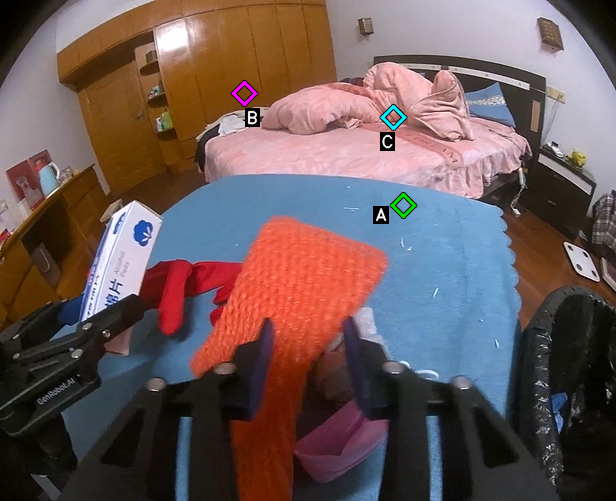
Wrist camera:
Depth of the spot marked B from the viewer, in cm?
It's roughly 235 cm from the lens.

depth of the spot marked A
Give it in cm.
Around 31 cm.

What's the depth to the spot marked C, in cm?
The spot marked C sits about 97 cm away.

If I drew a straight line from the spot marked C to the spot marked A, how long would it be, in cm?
About 97 cm apart.

